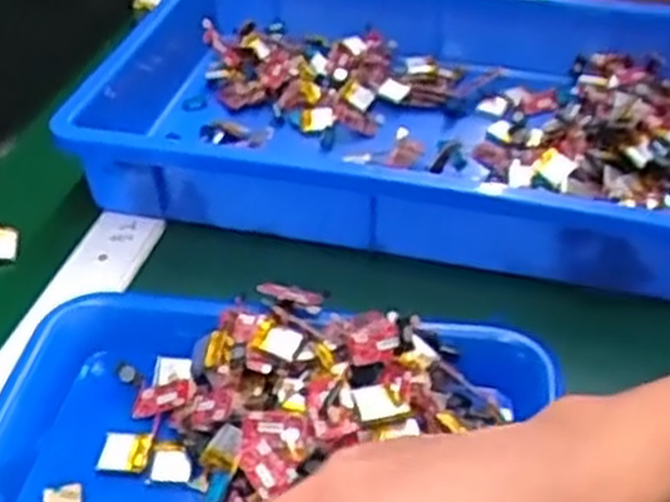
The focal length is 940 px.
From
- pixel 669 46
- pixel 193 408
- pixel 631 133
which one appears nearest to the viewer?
pixel 193 408

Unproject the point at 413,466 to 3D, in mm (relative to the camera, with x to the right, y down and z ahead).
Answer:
(23, 63, 277)

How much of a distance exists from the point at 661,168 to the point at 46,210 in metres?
1.053

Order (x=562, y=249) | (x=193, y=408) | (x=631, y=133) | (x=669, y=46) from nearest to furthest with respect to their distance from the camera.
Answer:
1. (x=193, y=408)
2. (x=562, y=249)
3. (x=631, y=133)
4. (x=669, y=46)

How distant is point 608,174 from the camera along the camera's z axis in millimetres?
548

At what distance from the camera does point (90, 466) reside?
41.7 centimetres

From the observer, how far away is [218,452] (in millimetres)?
407

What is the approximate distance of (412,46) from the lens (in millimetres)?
672

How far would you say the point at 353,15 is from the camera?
2.206 ft

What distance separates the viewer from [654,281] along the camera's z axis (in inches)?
19.32

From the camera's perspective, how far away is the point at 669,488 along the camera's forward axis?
11.22 inches

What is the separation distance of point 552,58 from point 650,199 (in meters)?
0.164

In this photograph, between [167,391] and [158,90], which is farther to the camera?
[158,90]

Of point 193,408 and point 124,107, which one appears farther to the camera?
point 124,107

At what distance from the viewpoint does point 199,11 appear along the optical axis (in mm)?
655

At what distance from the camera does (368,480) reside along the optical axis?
10.82 inches

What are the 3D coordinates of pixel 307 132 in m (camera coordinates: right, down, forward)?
(-0.018, -0.077, 0.614)

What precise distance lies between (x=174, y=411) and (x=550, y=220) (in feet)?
0.676

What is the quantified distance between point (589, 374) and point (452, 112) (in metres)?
0.225

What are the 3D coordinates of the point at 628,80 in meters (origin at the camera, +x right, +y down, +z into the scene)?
(0.194, -0.113, 0.619)

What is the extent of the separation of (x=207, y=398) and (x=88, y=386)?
0.060 m

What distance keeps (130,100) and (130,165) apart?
0.474 feet

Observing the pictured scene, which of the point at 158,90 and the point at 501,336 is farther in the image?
the point at 158,90
